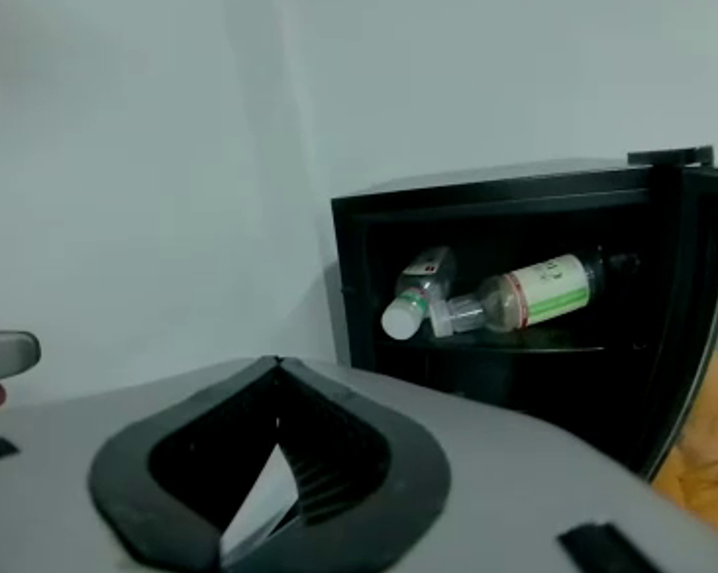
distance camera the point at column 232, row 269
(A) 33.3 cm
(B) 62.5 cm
(B) 62.5 cm
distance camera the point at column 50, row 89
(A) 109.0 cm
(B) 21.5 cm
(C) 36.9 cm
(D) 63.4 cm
(B) 21.5 cm
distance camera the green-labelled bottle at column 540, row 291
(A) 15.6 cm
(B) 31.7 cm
(B) 31.7 cm
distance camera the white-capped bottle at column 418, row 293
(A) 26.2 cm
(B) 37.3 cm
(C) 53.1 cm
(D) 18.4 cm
(B) 37.3 cm
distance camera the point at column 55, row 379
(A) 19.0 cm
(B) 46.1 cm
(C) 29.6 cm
(C) 29.6 cm
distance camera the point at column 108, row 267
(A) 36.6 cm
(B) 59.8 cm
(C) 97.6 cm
(A) 36.6 cm
